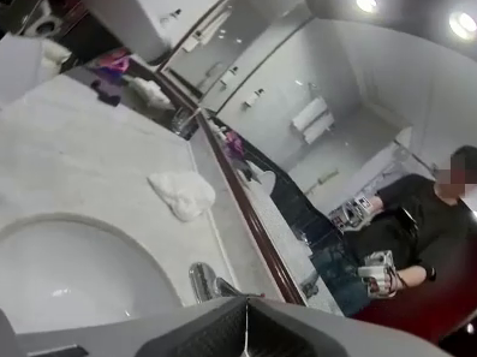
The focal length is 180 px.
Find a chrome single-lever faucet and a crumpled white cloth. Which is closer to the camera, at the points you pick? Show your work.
Chrome single-lever faucet: pixel (203, 281), depth ≈ 33.9 cm
Crumpled white cloth: pixel (180, 194), depth ≈ 43.6 cm
Compare the depths: 33.9 < 43.6
Closer to the camera: chrome single-lever faucet
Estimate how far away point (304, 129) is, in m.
1.606
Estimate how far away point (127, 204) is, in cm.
33.4
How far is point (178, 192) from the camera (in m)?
0.435
